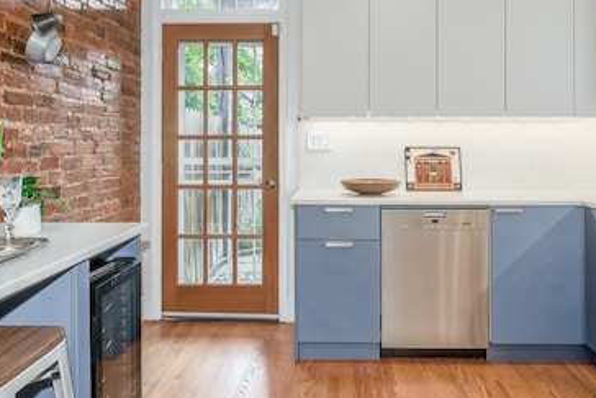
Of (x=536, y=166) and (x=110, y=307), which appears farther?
(x=536, y=166)

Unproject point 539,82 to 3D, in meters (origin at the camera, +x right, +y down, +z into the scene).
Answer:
(1.49, -0.72, 3.23)

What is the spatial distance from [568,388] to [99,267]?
232 centimetres

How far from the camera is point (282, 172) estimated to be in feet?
12.2

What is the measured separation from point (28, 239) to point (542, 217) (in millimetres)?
2518

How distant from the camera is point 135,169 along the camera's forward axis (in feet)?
12.2

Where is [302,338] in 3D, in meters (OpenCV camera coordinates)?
(0.03, 0.78, 3.16)

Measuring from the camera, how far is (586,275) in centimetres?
297

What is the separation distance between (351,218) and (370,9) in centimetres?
130

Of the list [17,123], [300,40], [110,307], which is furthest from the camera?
[300,40]

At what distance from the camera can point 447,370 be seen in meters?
3.01

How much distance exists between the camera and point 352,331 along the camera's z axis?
10.3 feet

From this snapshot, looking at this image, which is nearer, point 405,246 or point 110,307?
point 110,307

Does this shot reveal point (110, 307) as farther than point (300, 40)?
No

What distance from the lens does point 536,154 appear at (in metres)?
3.57

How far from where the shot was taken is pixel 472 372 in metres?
2.98

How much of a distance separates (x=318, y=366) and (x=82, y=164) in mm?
1688

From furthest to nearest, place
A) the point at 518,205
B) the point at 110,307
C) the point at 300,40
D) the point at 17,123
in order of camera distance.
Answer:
the point at 300,40 > the point at 518,205 > the point at 17,123 > the point at 110,307

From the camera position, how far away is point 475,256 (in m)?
3.05

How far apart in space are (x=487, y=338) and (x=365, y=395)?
32.9 inches

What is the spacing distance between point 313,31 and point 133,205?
5.45ft

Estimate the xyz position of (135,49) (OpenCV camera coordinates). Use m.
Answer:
(-1.08, -1.00, 3.61)

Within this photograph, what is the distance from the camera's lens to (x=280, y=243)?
12.5 ft
